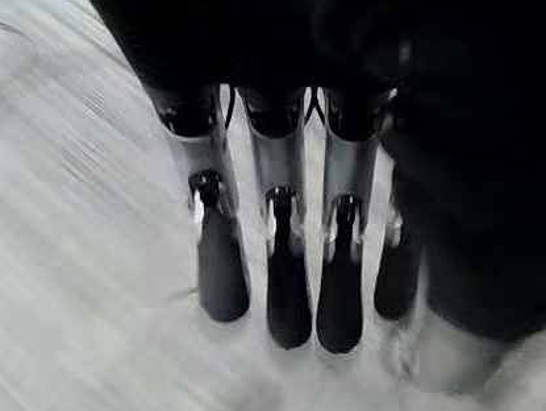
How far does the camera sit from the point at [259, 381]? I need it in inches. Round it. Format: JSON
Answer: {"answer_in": 22}
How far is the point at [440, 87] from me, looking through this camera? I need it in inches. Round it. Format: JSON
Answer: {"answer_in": 4}
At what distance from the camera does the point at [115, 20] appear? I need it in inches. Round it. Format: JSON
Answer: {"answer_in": 3}
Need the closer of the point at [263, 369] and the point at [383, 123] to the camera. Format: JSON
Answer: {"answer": "point at [383, 123]"}
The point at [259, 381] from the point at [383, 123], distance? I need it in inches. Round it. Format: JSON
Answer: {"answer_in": 20}
